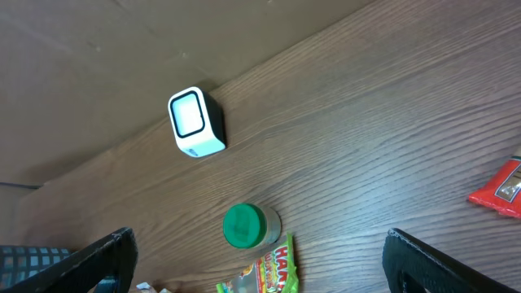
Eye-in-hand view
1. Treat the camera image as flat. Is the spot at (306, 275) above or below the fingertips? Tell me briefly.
The spot at (306, 275) appears below the fingertips in the camera image.
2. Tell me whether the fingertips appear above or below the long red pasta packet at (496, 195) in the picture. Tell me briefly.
In the picture, the fingertips are below the long red pasta packet at (496, 195).
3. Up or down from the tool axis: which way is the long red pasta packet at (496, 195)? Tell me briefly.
Shift down.
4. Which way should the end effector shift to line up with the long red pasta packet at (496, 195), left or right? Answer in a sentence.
To line up with the long red pasta packet at (496, 195), the gripper must shift right.
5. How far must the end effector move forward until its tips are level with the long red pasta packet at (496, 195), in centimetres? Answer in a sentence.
For the fingertips to be even with the long red pasta packet at (496, 195), the arm must advance 18.8 cm.
